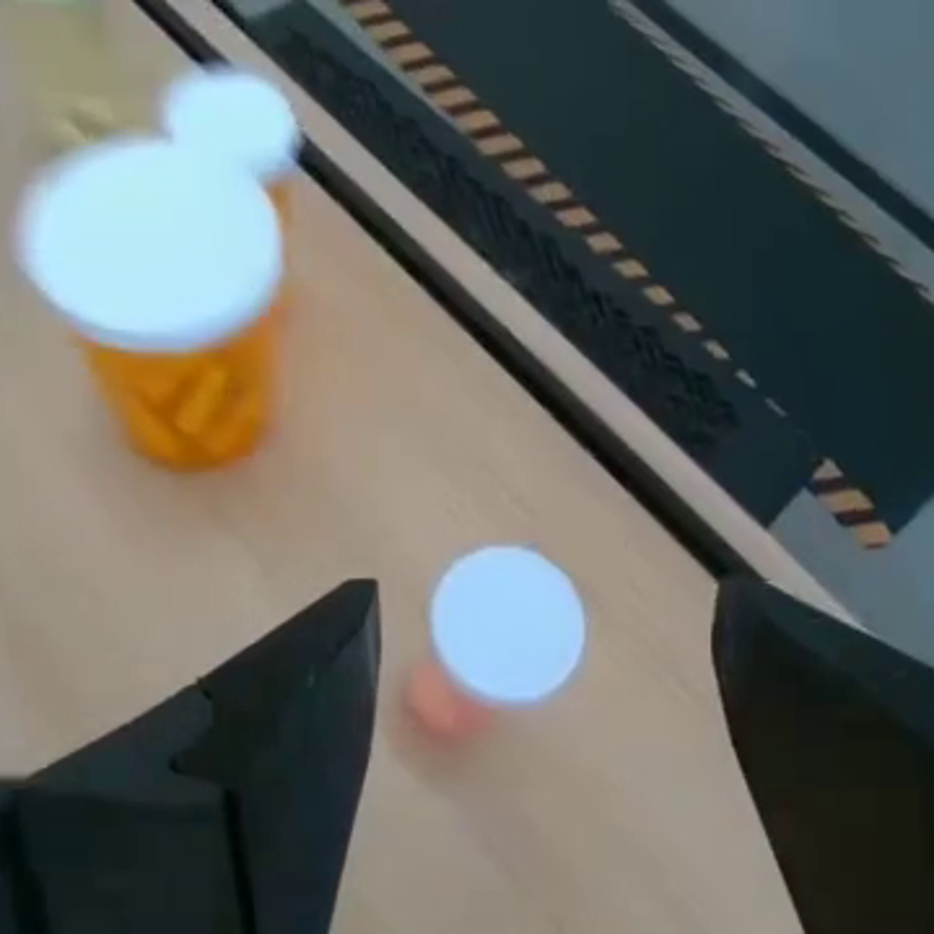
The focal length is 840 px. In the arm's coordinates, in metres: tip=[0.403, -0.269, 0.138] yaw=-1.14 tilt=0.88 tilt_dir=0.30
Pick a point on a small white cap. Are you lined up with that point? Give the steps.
Small white cap: at (229, 115)
Spot straight below the gripper: (511, 676)
Offset right in the picture ≈ -0.059 m
Offset up in the picture ≈ 0.109 m
Picture right, in the arm's axes = (cos(yaw), sin(yaw)) = (cos(-1.14), sin(-1.14)) = (0.418, -0.909)
Picture up, in the arm's axes = (-sin(yaw), cos(yaw)) = (0.909, 0.418)
Move = offset right · picture right + offset up · picture up = -0.059 · (0.418, -0.909) + 0.109 · (0.909, 0.418) = (0.074, 0.099) m
New position = tip + move = (0.403, -0.269) + (0.074, 0.099) = (0.477, -0.170) m
Distance to move = √(0.074² + 0.099²) = 0.124 m
Lined up (within 0.02 m)? 0.124 ≥ 0.02, so no
